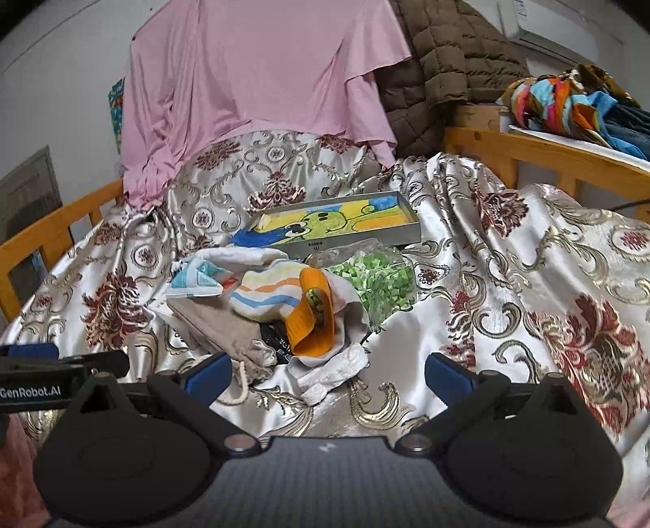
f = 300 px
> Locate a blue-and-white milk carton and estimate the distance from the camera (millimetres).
Not visible.
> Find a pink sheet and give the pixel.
x=260, y=81
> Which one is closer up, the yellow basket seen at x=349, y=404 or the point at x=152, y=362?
Not visible.
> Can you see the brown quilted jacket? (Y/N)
Y.
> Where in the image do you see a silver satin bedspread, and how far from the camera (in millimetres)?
x=507, y=293, 308mm
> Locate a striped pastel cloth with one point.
x=264, y=293
